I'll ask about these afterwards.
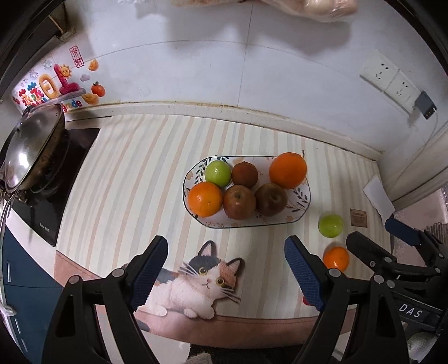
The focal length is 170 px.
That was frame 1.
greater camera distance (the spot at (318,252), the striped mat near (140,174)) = striped mat near (140,174)
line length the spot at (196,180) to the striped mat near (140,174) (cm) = 15
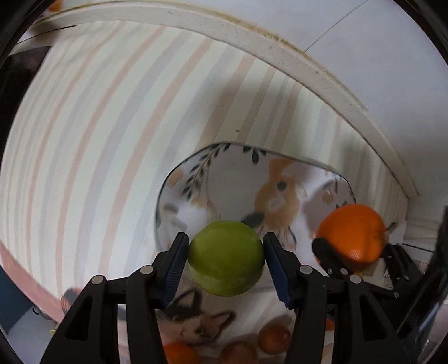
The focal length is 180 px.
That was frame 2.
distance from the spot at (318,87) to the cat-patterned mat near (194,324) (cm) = 39
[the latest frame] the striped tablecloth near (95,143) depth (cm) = 16
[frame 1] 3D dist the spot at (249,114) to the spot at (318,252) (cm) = 38
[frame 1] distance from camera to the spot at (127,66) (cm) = 30
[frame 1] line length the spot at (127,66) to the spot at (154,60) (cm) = 9
